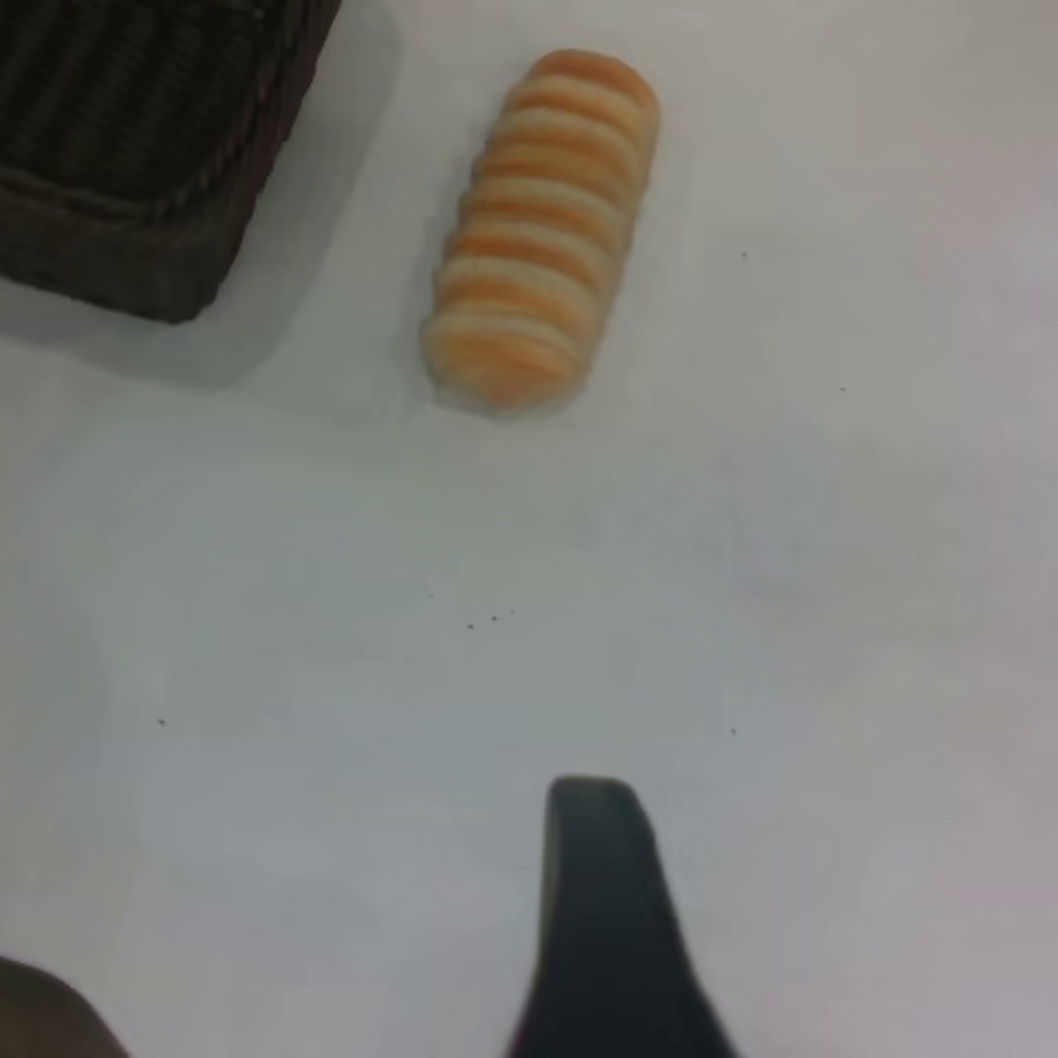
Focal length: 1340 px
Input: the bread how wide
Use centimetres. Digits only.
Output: 6.3
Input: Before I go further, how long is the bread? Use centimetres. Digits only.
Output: 13.5
